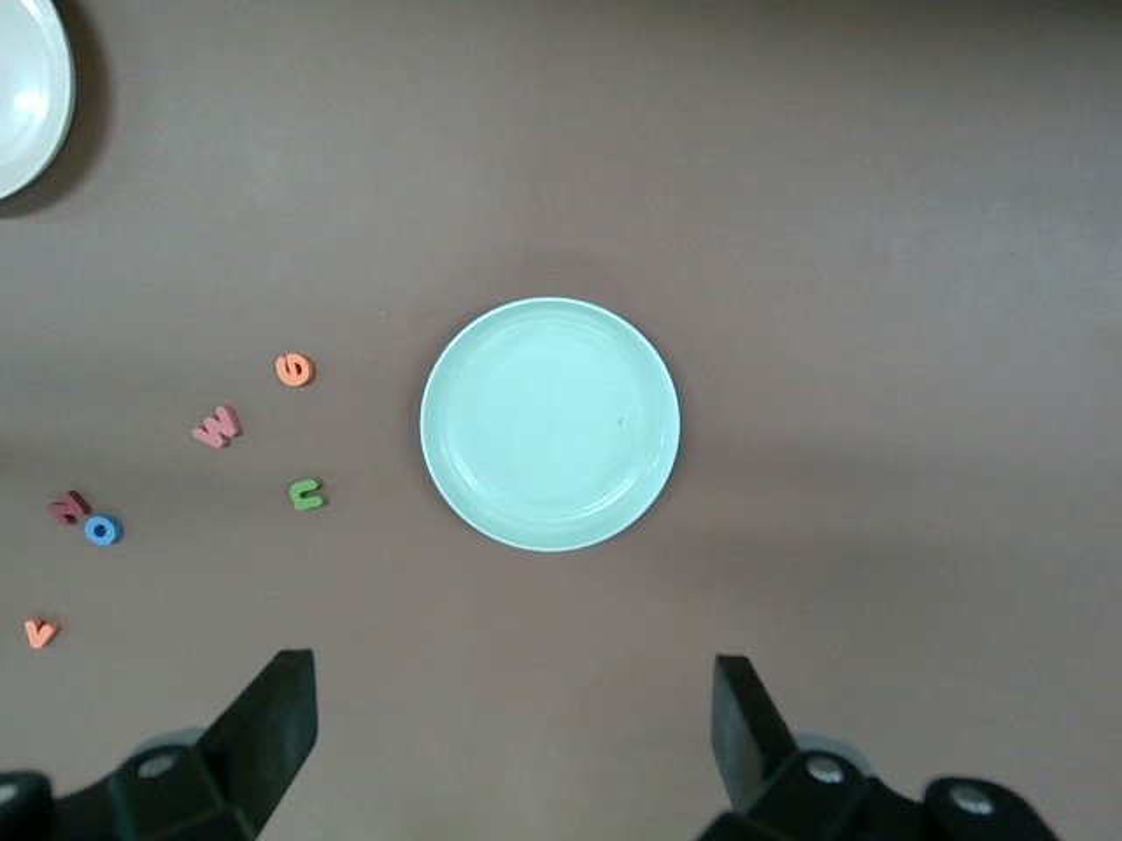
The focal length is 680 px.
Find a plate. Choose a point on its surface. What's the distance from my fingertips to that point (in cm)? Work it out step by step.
Where the fingertips would meet: pixel (520, 670), depth ≈ 16.4 cm
Plate: pixel (551, 424), depth ≈ 54.2 cm
Forward = object depth - fingertip depth = 54.2 - 16.4 = 37.8 cm
Right of the fingertips ≈ 0.0 cm
Down from the fingertips ≈ -5.8 cm
Straight-line distance = √(forward² + right² + down²) = √(37.8² + 0.0² + (-5.8)²) = 38.2 cm
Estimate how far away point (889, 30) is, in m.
0.489
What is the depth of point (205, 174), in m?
0.509
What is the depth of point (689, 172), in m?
0.509
